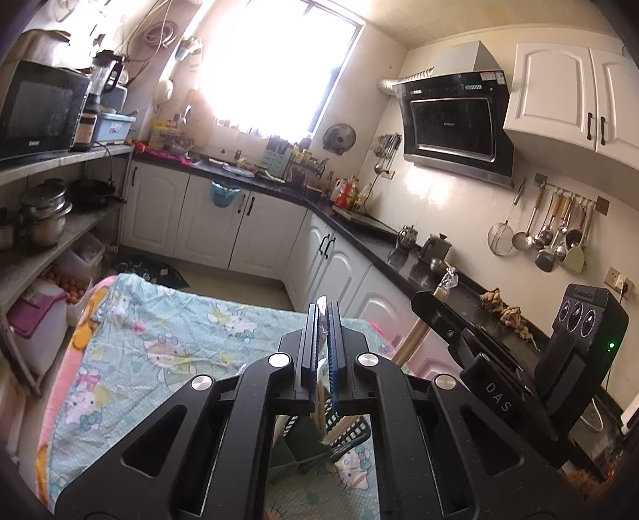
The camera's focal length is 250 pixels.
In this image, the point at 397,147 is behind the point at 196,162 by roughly 0.4 meters.
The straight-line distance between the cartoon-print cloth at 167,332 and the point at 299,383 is 0.5 meters.
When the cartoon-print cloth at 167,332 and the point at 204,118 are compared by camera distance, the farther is the point at 204,118.
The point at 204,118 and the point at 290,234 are 1.2 meters apart.
